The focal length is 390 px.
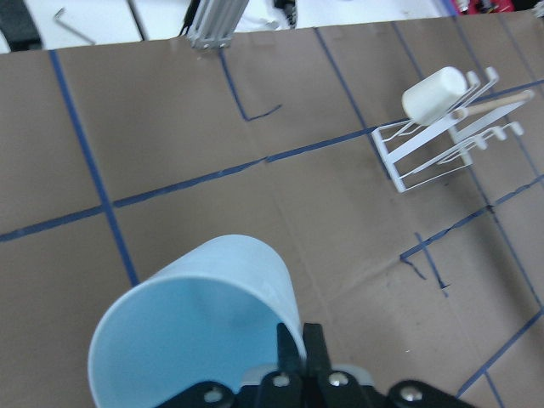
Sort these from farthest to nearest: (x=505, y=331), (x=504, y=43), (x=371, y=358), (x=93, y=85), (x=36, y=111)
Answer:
1. (x=504, y=43)
2. (x=505, y=331)
3. (x=371, y=358)
4. (x=93, y=85)
5. (x=36, y=111)

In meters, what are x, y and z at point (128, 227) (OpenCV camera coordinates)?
(-0.185, 0.028, 0.502)

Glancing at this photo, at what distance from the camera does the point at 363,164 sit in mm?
707

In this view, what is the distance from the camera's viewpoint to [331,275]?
1.990 ft

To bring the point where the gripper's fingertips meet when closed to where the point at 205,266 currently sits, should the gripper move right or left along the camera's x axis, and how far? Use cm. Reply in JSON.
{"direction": "left", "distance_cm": 3.8}

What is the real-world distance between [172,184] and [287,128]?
0.734 ft

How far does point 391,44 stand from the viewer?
0.84 metres

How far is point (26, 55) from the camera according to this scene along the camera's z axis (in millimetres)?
516

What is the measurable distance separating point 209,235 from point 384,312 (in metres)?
0.30

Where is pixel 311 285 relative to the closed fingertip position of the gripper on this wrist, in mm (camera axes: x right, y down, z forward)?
(43, 61, 427)

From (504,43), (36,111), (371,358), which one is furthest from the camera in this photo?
(504,43)

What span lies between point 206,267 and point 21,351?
38.7cm

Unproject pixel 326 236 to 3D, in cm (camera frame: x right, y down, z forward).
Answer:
(8.4, 4.9, 62.6)

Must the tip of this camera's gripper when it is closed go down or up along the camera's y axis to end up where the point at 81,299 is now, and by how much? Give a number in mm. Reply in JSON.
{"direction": "down", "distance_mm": 51}

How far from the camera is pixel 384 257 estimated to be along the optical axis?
0.66 metres

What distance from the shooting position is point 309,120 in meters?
0.69

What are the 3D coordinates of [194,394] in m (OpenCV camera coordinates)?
(-0.021, 0.050, 0.105)

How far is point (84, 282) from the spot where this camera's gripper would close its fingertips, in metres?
0.38

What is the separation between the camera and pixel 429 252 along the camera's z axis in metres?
0.71

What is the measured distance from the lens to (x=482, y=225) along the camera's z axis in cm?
79.2

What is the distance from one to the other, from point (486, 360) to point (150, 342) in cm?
69.4

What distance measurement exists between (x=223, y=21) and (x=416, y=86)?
357 mm

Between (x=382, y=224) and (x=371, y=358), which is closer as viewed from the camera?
(x=371, y=358)

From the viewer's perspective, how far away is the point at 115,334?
6.37 inches

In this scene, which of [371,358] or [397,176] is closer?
[371,358]

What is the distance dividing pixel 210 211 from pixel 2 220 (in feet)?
0.80
